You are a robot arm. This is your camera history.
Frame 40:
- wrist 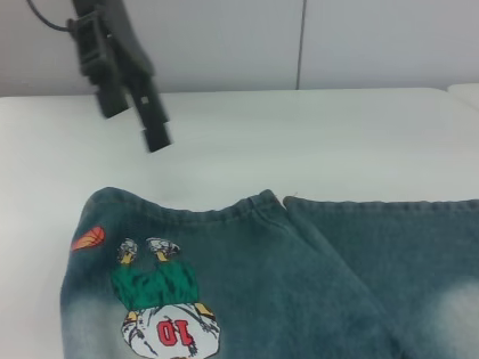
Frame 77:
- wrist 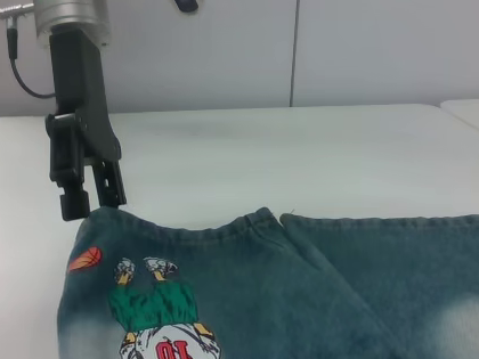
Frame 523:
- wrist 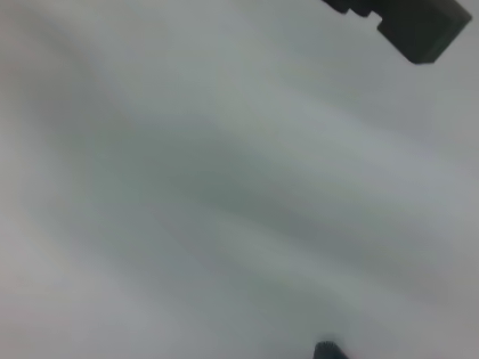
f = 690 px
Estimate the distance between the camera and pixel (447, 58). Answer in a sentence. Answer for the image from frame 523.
That's 0.460 m.
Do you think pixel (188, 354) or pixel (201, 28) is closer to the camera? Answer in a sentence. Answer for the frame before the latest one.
Pretty sure it's pixel (188, 354).
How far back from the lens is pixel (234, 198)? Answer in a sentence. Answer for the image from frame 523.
That's 0.340 m.
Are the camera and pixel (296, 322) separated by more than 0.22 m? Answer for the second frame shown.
Yes.
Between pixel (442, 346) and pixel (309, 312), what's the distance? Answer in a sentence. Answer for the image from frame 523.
I get 0.064 m.
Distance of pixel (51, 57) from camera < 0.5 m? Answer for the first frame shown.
No.
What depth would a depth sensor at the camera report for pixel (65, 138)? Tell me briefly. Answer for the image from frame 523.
0.337 m or so.
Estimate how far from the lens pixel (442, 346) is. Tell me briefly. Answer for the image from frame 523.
Roughly 0.321 m.
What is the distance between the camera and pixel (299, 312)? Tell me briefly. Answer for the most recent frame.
0.311 m from the camera.
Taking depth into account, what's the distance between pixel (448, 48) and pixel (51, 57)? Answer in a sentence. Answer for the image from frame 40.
It comes to 0.501 m.
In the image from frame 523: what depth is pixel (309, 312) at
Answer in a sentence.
It's 0.312 m away.
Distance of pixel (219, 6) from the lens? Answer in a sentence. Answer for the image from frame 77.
The camera is 0.819 m from pixel (219, 6).
